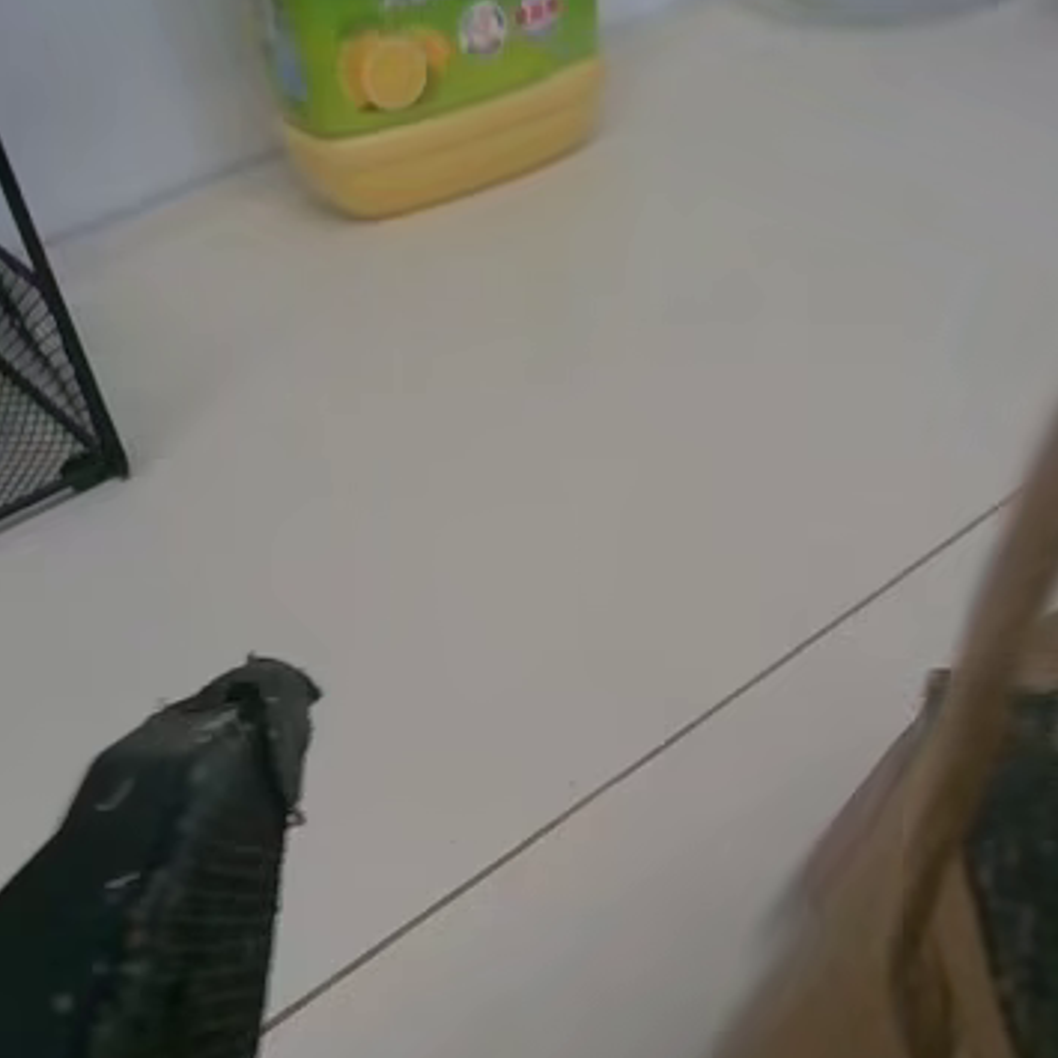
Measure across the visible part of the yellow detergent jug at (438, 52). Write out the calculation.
Physical size ≈ 14.1 cm
Endpoints: (266, 52), (597, 52)
Size in the image = 597 - 266 = 331 px
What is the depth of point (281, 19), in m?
0.439
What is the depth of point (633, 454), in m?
0.368
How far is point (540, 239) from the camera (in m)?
0.476
